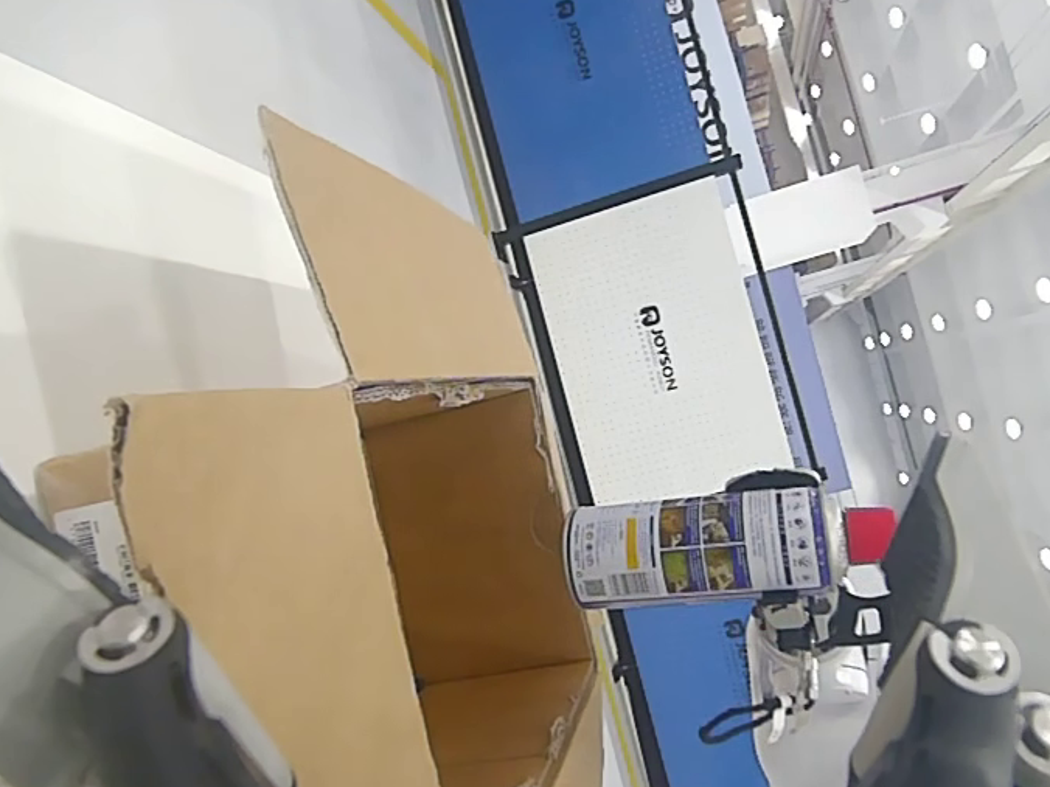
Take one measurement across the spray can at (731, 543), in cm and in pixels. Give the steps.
True span: about 6.2 cm
Edge pixels: (728, 491), (735, 598)
Span in the image = sqrt((735 - 728)^2 + (598 - 491)^2) = 107 px
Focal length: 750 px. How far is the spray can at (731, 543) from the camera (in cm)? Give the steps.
Depth = focal length * true span / span in the image = 750 * 6.2 / 107 = 43.5 cm
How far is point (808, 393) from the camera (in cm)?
363.5
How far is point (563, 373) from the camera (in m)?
3.412
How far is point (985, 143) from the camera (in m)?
4.965
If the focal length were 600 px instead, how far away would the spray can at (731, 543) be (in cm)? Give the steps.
Depth = focal length * true span / span in the image = 600 * 6.2 / 107 = 34.8 cm
